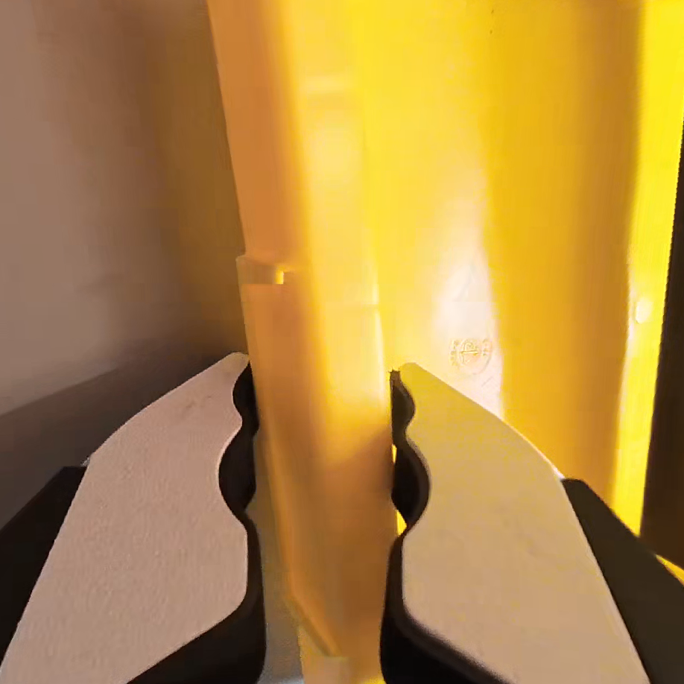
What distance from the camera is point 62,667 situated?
6.1 centimetres

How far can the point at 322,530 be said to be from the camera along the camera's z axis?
0.358 ft

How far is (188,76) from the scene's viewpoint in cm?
13.3

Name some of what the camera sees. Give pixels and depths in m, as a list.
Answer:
- yellow bin (505, 154): 0.166 m

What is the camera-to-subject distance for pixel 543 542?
0.264ft

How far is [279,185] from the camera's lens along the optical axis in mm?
94

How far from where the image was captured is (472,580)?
74mm
